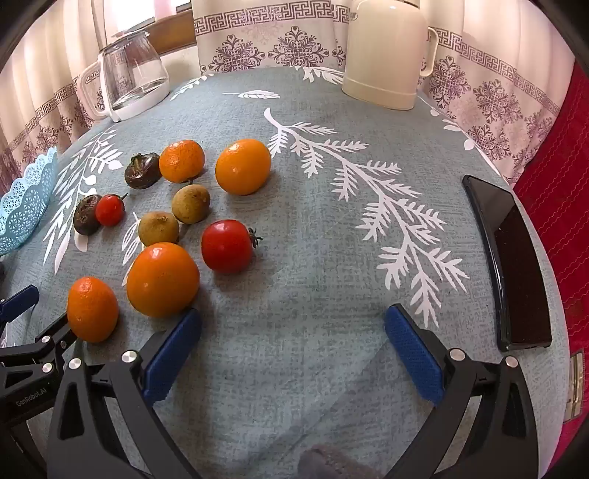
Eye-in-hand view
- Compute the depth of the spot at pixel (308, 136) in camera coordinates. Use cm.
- roughly 20.5 cm
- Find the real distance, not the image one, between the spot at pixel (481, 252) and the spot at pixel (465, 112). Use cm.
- roughly 65.3 cm
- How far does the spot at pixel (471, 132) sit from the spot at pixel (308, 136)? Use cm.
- roughly 66.3 cm
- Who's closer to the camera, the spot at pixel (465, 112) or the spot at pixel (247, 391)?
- the spot at pixel (247, 391)
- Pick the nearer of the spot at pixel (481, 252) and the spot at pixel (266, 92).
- the spot at pixel (481, 252)
